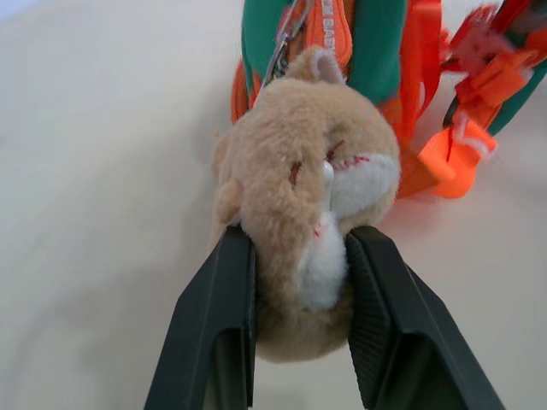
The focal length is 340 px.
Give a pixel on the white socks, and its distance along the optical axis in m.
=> not found
Point to the beige plush cat charm.
=> [308, 213]
The surface at [329, 161]: less than 0.059 metres from camera?
=> no
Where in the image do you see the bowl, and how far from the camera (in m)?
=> no bowl in this image
